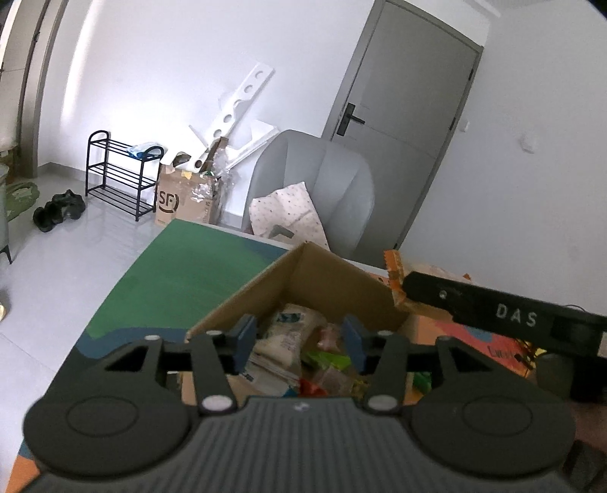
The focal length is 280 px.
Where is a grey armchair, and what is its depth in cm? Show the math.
Pixel: (336, 175)
Opposite edges: (252, 175), (372, 209)
Apparent span = √((372 - 252)² + (209 - 175)²) = 125 px
Actual span ≈ 45.7 cm
Depth = focal length × actual span / apparent span = 280 × 45.7 / 125 = 102.4 cm
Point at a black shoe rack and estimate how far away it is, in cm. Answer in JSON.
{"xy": [114, 175], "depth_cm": 181.2}
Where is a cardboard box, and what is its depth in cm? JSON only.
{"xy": [308, 276], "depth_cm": 34.0}
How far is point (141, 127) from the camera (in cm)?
166.3
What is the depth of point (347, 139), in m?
1.778
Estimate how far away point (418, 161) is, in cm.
183.6
